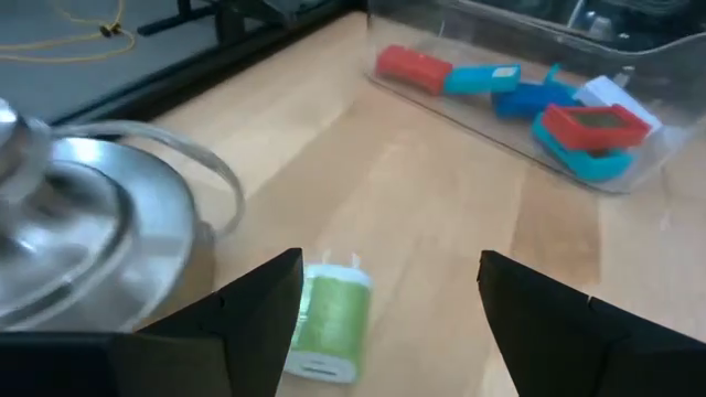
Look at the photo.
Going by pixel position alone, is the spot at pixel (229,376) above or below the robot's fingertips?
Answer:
below
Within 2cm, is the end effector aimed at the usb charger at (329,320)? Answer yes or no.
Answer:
no
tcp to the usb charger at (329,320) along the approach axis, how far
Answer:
0.7cm
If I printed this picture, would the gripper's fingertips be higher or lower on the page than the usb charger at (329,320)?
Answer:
higher
